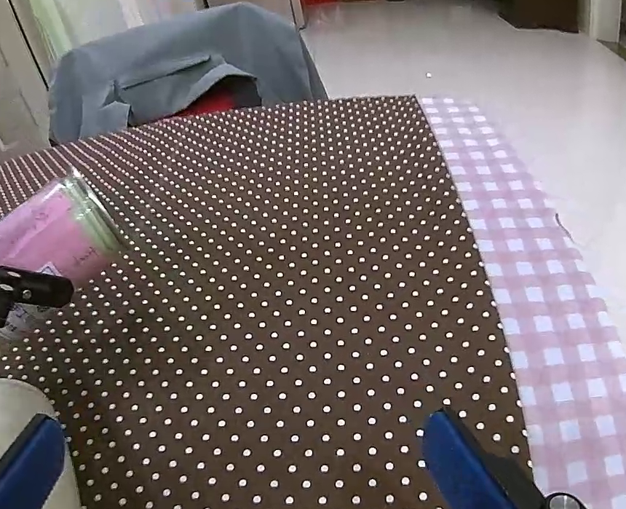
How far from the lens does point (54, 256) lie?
0.762 feet

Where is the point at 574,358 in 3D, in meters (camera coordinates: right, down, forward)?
(0.156, 0.056, 0.228)

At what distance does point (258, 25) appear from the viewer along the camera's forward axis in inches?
26.18

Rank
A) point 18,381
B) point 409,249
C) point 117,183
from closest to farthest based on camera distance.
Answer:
1. point 18,381
2. point 409,249
3. point 117,183

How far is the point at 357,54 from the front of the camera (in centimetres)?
262.9

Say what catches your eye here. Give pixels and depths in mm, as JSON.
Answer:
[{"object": "pink checked cloth", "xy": [554, 306], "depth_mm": 257}, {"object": "grey jacket", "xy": [168, 65], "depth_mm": 700}]

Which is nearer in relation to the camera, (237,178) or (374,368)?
(374,368)

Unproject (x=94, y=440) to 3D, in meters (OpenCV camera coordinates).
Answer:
(-0.124, 0.107, 0.222)

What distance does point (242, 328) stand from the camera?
0.894 feet

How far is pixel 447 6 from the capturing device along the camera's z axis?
346.1 cm

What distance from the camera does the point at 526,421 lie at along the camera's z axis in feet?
0.675

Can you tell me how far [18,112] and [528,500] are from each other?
2488 millimetres

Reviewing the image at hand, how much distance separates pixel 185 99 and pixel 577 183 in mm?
1436

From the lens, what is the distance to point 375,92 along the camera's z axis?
215.8 cm

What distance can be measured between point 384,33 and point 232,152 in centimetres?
297.4

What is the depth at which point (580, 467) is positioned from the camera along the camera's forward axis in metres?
0.181

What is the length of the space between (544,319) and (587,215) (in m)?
1.369

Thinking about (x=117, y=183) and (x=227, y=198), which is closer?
(x=227, y=198)
